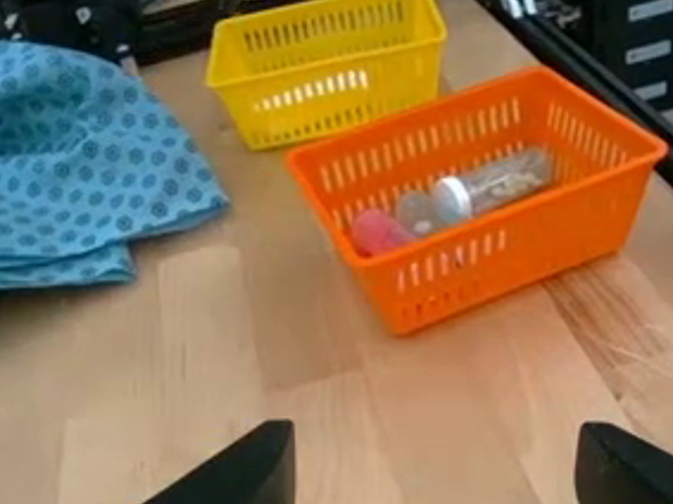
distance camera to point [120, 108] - 0.504 m
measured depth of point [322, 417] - 0.366 m
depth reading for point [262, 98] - 0.507 m
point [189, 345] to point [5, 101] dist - 0.222 m
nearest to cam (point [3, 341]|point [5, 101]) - point [3, 341]
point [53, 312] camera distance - 0.460 m
